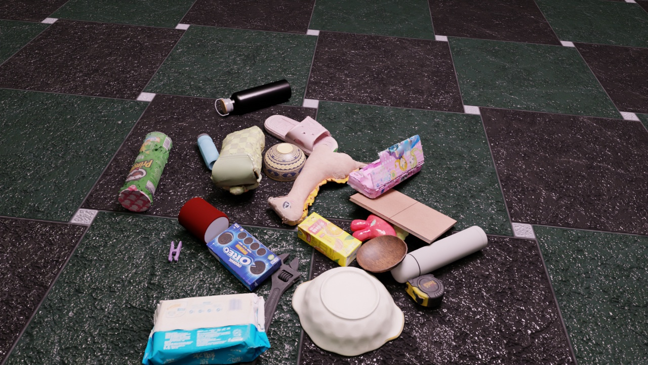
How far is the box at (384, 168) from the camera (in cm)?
113.0
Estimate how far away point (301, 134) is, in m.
1.234
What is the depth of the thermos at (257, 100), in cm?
137.4
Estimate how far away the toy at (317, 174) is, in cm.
111.2
